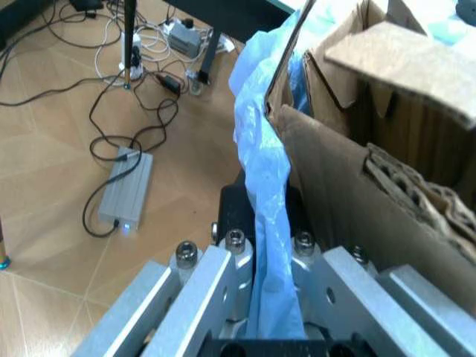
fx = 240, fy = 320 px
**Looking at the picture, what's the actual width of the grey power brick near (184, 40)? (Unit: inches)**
Approximately 7.5 in

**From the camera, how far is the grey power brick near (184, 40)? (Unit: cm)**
Approximately 144.6 cm

